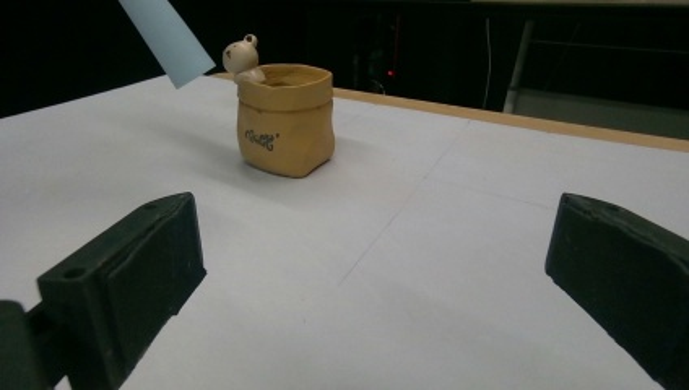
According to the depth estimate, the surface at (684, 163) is 11.7 in from the camera.
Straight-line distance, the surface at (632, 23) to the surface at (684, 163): 30.1 in.
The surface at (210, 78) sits 22.9 in from the camera.
